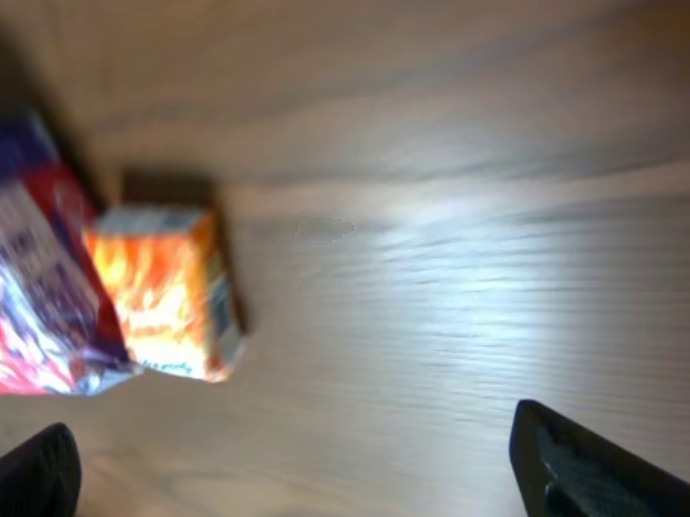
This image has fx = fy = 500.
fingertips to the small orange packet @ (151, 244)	0.11 metres
